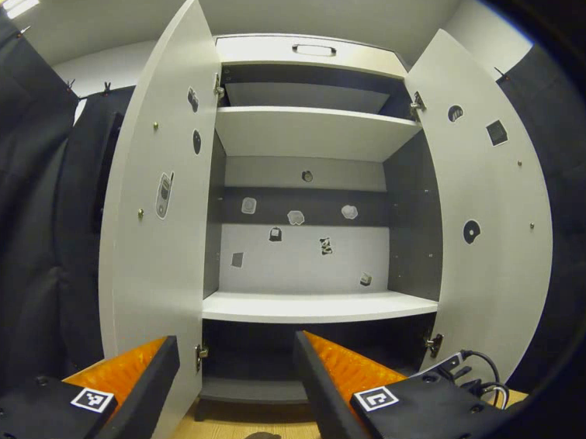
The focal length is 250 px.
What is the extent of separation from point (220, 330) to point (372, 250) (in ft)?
1.907

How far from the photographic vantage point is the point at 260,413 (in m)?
0.423

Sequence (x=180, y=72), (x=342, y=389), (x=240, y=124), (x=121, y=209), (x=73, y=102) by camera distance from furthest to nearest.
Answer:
1. (x=73, y=102)
2. (x=240, y=124)
3. (x=180, y=72)
4. (x=121, y=209)
5. (x=342, y=389)

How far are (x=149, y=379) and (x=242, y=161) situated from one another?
836 mm

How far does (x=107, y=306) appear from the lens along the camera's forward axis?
5.76 inches

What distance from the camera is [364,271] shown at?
32.84 inches

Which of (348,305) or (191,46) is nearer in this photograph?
(191,46)

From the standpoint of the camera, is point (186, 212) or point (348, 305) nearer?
point (186, 212)

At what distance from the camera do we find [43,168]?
66.3 cm

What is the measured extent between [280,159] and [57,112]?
1.215 m

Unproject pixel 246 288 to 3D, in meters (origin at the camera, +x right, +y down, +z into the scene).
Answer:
(-0.148, 0.259, 0.785)

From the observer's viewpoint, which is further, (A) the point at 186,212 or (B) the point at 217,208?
(B) the point at 217,208

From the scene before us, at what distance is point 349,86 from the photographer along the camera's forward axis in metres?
0.707

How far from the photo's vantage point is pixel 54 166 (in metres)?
0.744

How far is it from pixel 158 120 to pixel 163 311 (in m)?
0.261

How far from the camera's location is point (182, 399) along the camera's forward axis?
268 mm

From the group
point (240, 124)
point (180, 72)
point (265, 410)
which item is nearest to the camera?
point (180, 72)

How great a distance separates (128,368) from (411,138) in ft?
2.746

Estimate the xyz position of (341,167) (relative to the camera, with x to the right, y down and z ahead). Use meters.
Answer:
(0.181, -0.214, 0.881)

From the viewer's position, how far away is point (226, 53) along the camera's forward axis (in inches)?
23.05

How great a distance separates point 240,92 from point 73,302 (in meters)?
1.250

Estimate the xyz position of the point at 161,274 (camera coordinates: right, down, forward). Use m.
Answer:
(-0.150, 0.074, 0.251)

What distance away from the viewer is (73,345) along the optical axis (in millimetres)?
681
